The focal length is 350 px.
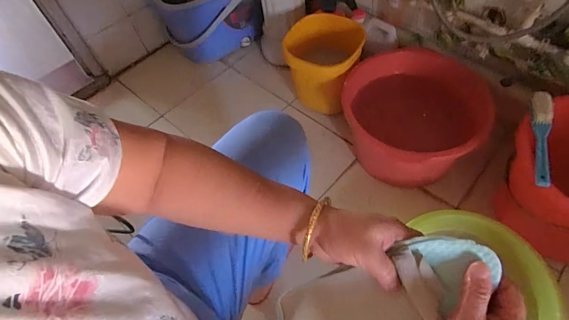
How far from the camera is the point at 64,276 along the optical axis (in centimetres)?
21.5

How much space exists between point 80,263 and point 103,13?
1.235 metres

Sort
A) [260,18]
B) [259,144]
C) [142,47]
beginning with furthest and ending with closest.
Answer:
[142,47]
[260,18]
[259,144]

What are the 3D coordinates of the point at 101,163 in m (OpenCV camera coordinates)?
(-0.136, 0.002, 0.271)

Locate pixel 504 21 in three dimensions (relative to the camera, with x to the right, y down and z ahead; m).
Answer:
(0.553, -0.348, 0.814)

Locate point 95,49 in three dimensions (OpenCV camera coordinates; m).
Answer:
(-0.681, -0.406, 1.292)

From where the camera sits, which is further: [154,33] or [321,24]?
[154,33]

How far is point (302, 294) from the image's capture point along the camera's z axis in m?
0.372

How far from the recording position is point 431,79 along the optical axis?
3.250ft

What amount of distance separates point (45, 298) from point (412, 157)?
2.330 ft

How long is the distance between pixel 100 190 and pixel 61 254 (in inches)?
2.53

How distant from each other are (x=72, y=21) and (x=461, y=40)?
4.072 ft

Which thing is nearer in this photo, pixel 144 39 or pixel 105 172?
pixel 105 172

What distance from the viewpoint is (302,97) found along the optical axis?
3.522 feet

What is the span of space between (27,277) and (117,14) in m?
1.268

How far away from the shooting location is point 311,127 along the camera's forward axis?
1.111 m

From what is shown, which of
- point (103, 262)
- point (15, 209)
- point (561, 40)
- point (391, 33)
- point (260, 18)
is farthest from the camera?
point (260, 18)

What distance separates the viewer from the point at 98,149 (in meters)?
0.272

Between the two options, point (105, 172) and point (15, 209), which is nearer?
point (15, 209)

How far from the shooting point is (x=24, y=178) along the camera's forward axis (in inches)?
8.73

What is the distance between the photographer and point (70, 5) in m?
1.163

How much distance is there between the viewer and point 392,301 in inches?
12.54

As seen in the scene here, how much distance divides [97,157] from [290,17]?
1024 millimetres
